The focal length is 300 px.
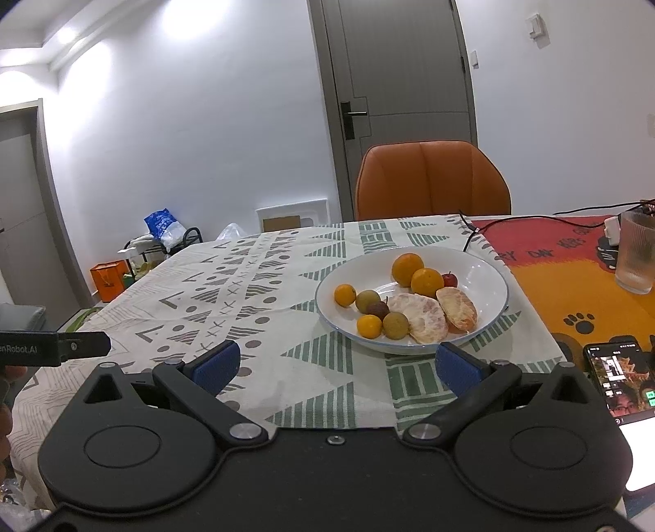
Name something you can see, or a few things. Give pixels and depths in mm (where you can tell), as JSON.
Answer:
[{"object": "ribbed glass", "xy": [637, 258]}, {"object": "lit phone", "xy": [622, 381]}, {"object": "orange-red mat", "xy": [573, 278], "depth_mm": 343}, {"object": "cable", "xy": [510, 217]}, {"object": "white plate", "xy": [487, 270], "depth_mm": 324}]

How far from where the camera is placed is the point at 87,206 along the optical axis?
199.0cm

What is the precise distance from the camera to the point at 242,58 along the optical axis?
59.27 inches

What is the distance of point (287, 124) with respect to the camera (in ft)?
5.526

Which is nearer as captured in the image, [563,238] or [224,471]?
[224,471]

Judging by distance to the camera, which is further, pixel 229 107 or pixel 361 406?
pixel 229 107

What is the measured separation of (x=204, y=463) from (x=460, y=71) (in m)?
2.013

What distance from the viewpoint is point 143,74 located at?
153.3cm

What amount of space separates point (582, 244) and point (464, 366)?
1.744ft

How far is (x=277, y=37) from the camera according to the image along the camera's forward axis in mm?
1438

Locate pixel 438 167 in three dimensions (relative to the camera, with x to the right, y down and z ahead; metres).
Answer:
(0.315, -0.316, 0.870)

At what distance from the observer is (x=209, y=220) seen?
1.982 metres

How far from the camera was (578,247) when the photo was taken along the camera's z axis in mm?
424

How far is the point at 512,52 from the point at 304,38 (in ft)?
3.872

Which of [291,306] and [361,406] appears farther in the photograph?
[291,306]

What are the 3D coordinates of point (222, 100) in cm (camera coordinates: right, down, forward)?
(-72.3, -107.9, 163.0)

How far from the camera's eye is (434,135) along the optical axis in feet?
5.360

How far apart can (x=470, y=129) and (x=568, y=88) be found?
983 mm
